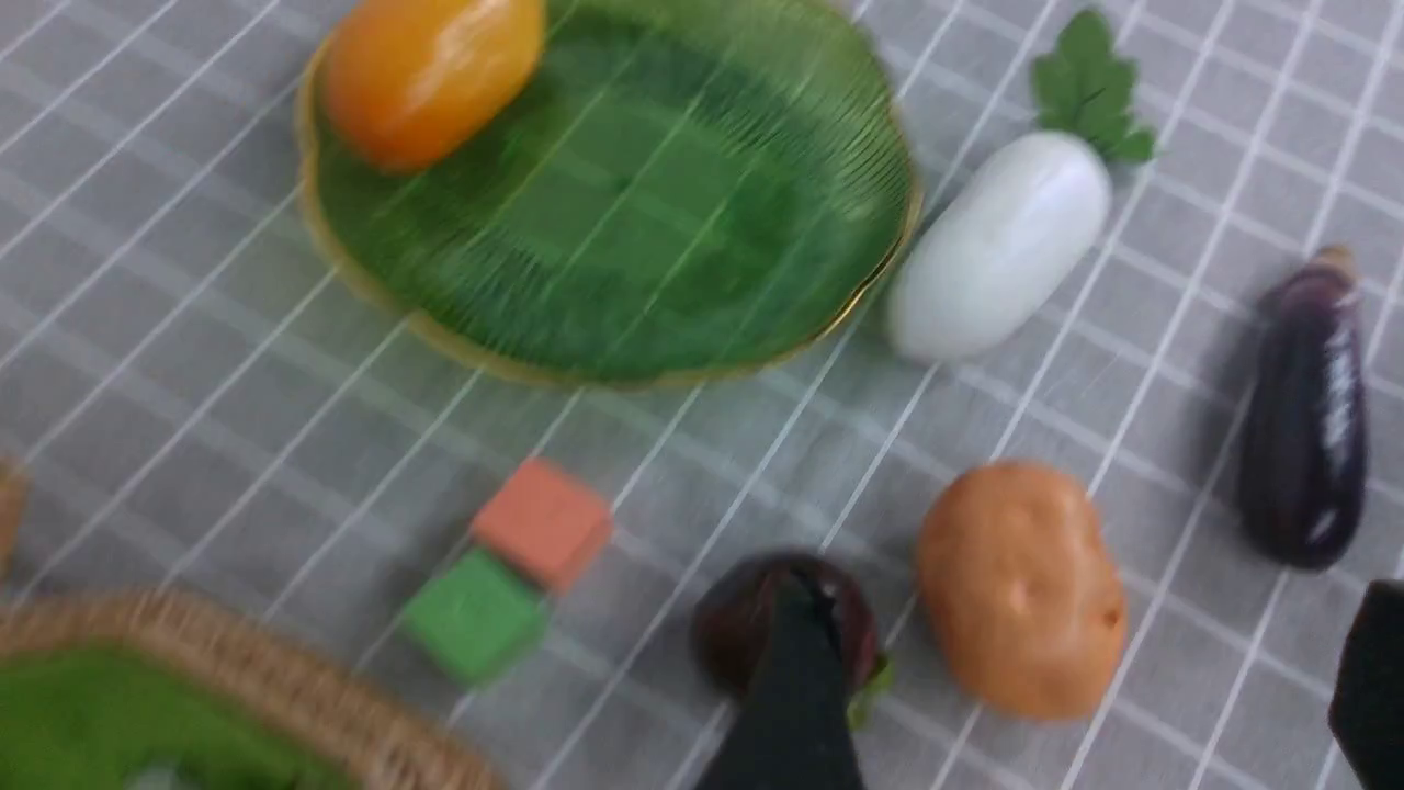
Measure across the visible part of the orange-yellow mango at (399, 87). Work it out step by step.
True size ≈ 8.3 cm
Opposite edges: (321, 87), (522, 87)
Apparent size = 522 - 321 = 201 px
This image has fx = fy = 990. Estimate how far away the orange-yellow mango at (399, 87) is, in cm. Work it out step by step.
Depth = focal length * true size / apparent size = 990 * 8.3 / 201 = 40.9 cm
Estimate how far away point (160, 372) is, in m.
0.406
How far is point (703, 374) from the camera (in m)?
0.415
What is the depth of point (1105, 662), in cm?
33.0
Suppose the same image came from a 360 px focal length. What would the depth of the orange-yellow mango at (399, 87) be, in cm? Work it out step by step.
Depth = focal length * true size / apparent size = 360 * 8.3 / 201 = 14.9 cm
